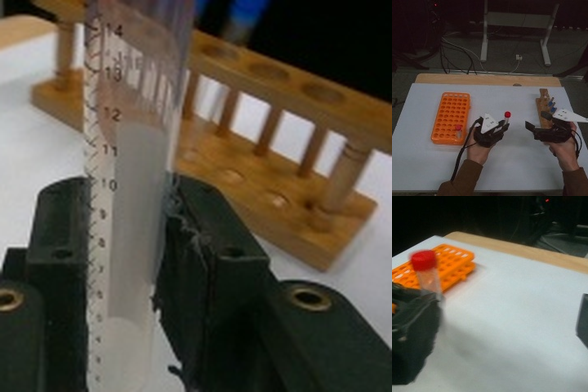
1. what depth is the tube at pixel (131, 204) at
0.081m
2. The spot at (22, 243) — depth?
0.260m
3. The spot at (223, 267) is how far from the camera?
0.077m
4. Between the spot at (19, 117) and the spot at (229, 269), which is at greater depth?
the spot at (19, 117)
